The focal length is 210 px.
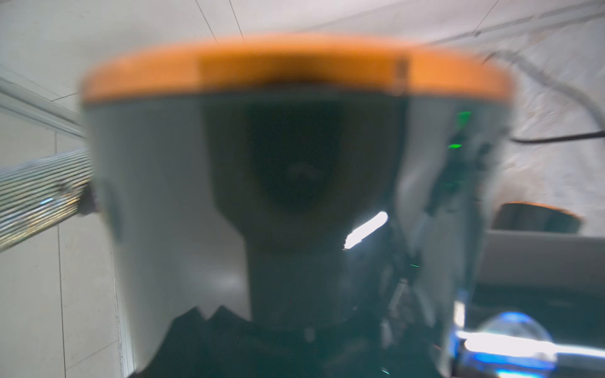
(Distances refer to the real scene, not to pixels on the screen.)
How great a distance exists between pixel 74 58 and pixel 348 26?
40.5cm

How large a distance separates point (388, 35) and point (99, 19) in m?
0.420

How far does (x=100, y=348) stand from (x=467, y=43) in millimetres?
801

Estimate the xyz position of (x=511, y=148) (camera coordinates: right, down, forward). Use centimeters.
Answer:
(33.9, -7.2, 32.9)

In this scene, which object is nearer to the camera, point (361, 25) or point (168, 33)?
point (168, 33)

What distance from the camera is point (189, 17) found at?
28.3 cm

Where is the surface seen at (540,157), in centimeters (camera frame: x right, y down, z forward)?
(37.9, -5.9, 32.5)

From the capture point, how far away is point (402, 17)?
0.345 meters

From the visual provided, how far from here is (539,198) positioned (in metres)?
0.319

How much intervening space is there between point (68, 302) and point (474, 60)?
0.750m

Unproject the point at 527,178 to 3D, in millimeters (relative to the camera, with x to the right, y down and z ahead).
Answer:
(357, -28, 323)

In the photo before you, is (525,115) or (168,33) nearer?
(168,33)

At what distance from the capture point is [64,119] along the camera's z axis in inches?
14.11

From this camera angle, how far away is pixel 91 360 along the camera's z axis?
0.363 metres

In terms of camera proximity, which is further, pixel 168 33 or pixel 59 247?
pixel 59 247

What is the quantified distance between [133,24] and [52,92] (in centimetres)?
19.4

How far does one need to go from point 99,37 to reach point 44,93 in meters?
0.160

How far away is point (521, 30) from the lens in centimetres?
34.3

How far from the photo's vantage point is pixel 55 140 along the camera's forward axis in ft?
1.138

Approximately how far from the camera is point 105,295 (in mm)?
395

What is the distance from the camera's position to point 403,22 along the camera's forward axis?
0.352 m
